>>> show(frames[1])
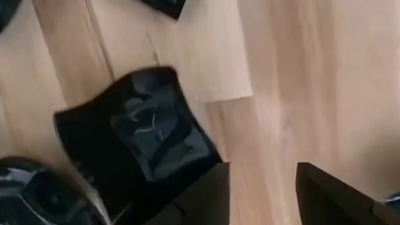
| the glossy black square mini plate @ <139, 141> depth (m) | 0.203 |
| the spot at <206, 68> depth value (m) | 0.198 |
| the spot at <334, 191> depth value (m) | 0.075 |
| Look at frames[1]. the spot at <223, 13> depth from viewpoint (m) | 0.186 |
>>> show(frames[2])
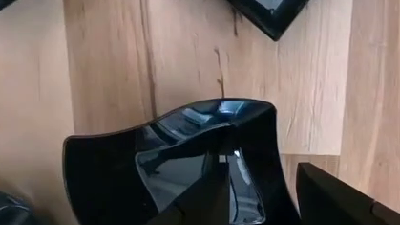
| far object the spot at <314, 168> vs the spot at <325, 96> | spot at <325, 96> |
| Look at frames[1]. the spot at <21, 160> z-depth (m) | 0.244 |
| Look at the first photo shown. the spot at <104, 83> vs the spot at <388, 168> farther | spot at <104, 83> |
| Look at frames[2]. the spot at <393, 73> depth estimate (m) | 0.132 |
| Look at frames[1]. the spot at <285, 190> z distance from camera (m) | 0.207 |
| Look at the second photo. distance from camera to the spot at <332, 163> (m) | 0.143 |
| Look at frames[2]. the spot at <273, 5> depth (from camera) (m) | 0.123 |
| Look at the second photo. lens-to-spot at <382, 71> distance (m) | 0.132 |
